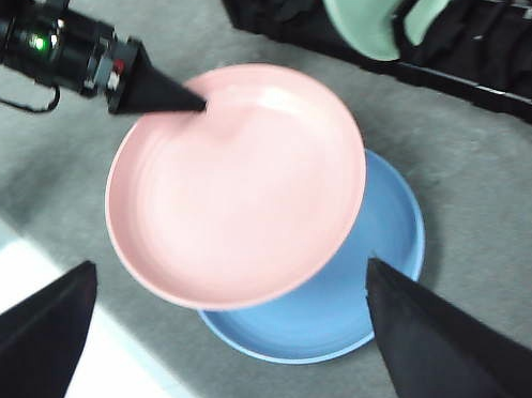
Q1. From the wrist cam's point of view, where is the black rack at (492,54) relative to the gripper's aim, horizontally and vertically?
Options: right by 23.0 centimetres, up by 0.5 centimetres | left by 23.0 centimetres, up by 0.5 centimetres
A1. right by 23.0 centimetres, up by 0.5 centimetres

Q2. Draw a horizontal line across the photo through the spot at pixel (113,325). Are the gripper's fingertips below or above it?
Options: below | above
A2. above

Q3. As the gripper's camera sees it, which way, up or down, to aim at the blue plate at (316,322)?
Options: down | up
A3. down

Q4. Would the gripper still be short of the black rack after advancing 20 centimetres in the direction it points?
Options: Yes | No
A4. Yes

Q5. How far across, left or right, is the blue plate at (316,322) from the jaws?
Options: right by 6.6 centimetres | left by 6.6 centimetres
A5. right by 6.6 centimetres

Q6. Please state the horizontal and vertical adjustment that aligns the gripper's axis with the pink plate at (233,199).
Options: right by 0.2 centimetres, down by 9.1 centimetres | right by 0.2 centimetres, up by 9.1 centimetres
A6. right by 0.2 centimetres, down by 9.1 centimetres

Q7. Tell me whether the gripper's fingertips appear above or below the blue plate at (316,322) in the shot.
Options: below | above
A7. above

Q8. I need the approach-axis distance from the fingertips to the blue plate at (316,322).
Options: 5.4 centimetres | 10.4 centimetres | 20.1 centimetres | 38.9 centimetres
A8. 20.1 centimetres

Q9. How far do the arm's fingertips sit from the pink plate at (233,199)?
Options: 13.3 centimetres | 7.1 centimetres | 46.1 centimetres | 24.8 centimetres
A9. 24.8 centimetres

